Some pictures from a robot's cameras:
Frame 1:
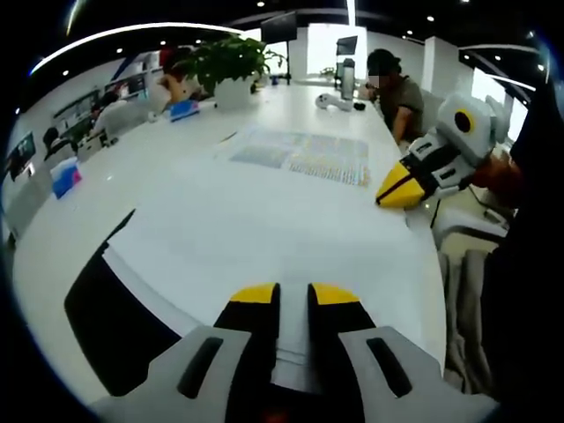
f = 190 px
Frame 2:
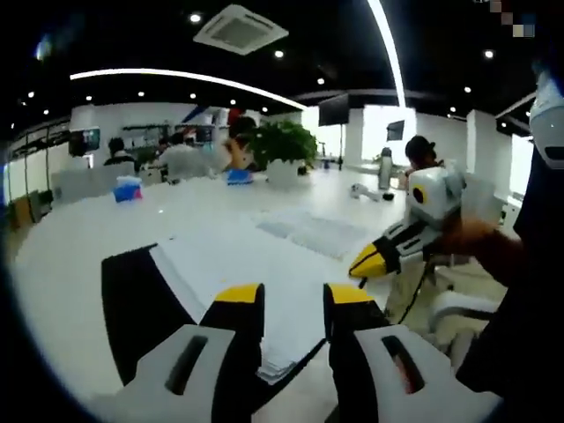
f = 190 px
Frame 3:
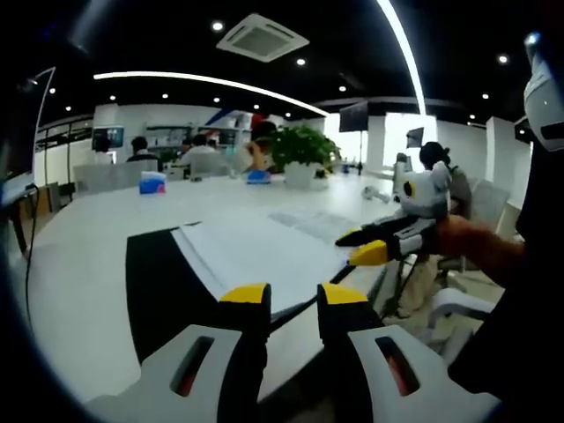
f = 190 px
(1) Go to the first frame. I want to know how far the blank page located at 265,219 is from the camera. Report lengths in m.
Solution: In camera coordinates, the blank page located at 265,219 has a depth of 0.168 meters.
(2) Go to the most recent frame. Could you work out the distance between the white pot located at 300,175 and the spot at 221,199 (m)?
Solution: Between the white pot located at 300,175 and the spot at 221,199, the distance is 0.418 meters.
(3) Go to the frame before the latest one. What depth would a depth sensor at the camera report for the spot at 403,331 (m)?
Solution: The estimated depth of the spot at 403,331 from the camera is 0.052 meters.
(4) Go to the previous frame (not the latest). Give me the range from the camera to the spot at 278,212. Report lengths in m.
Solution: Looking through the camera, the spot at 278,212 is about 0.475 meters away.
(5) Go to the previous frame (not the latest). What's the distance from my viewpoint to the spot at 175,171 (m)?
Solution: The spot at 175,171 has a depth from the camera of 2.179 meters.
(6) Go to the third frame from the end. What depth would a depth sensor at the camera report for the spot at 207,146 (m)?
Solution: The distance from the camera to the spot at 207,146 is 0.329 meters.
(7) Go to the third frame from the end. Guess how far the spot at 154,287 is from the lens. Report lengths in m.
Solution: The estimated depth of the spot at 154,287 from the camera is 0.111 meters.
